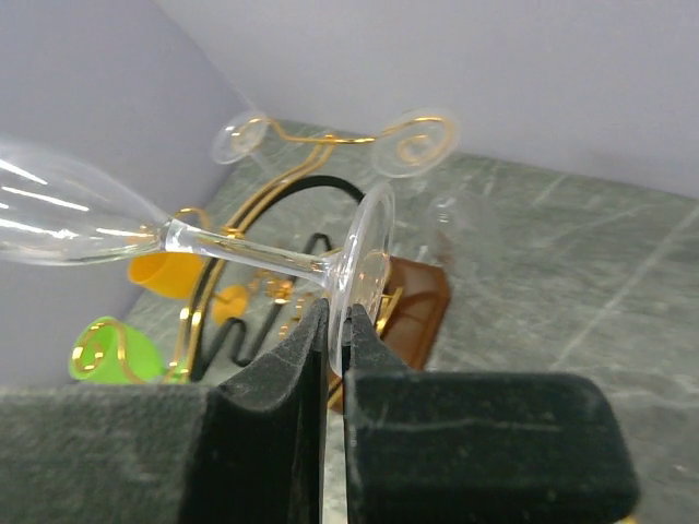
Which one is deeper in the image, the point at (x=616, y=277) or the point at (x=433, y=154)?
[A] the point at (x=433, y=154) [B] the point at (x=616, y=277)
B
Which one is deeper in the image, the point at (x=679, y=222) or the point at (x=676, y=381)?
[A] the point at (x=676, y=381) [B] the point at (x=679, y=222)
B
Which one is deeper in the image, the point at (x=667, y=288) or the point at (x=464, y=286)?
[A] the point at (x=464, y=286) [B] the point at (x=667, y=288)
A
